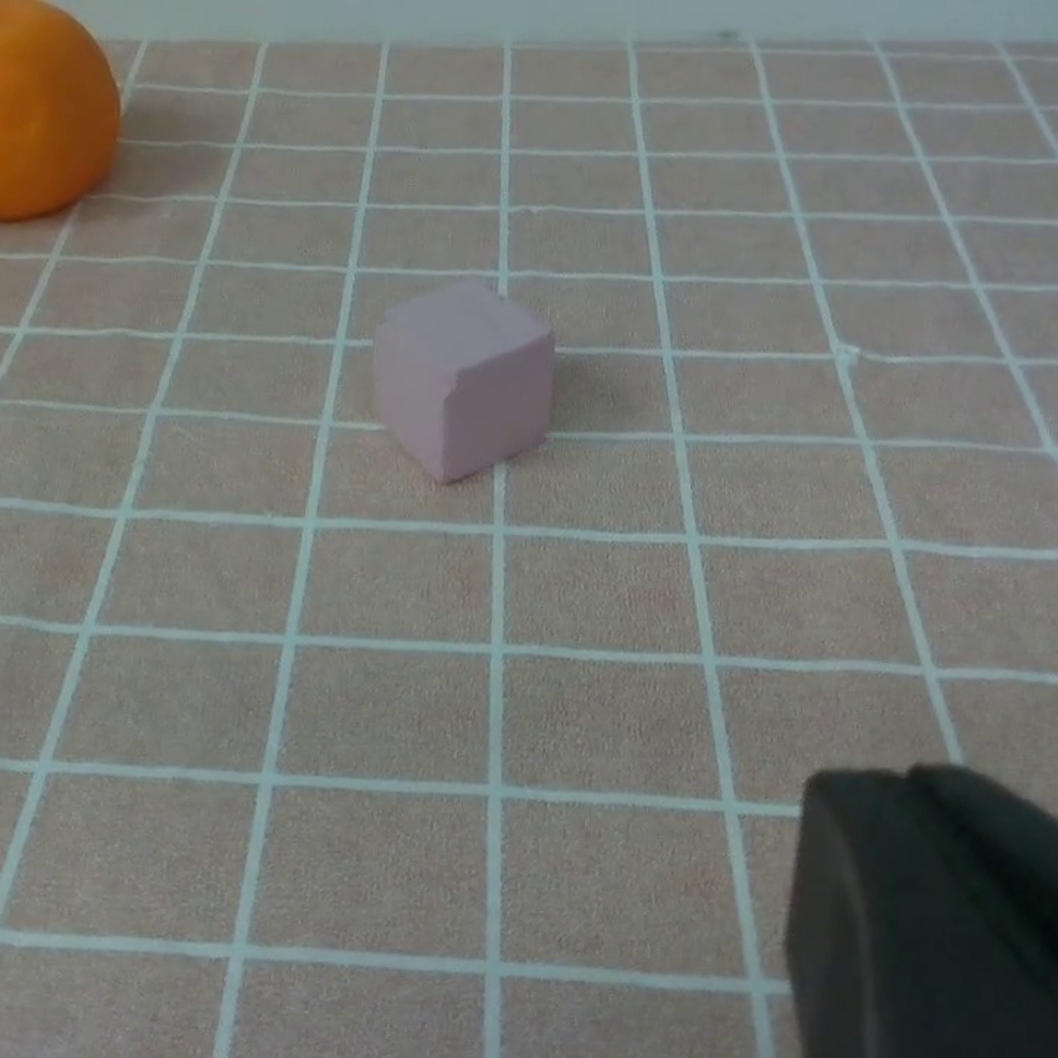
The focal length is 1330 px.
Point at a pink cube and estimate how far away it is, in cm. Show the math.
Pixel: (462, 347)
Opposite edges: (378, 416), (553, 336)
Span in pixels = sqrt((553 - 378)**2 + (416 - 336)**2) = 192 px
True span ~ 5.2 cm
Distance = focal length * true span / span in pixels = 1330 * 5.2 / 192 = 36.0 cm
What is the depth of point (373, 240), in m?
0.435
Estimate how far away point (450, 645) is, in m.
0.308
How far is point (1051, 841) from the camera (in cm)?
8.1
